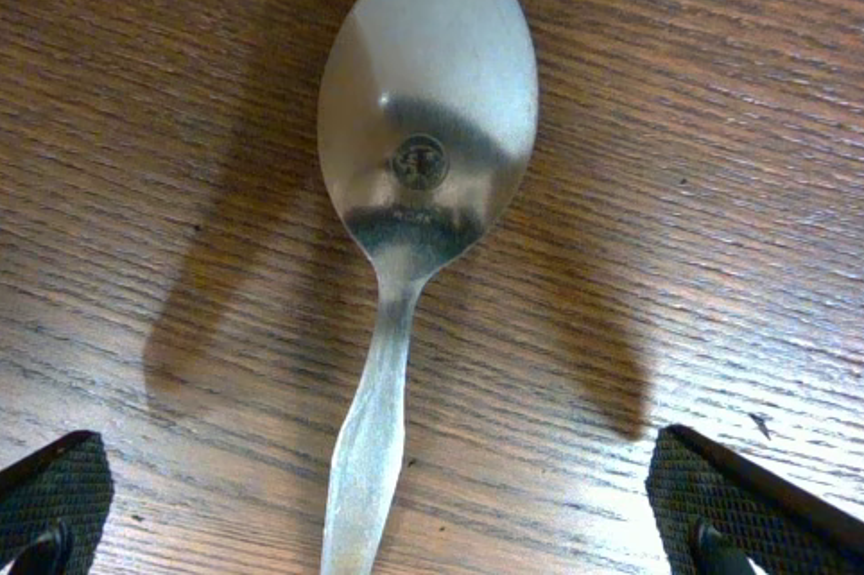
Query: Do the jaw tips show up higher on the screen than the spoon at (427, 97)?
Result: no
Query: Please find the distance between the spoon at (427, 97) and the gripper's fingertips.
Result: 5.8 cm
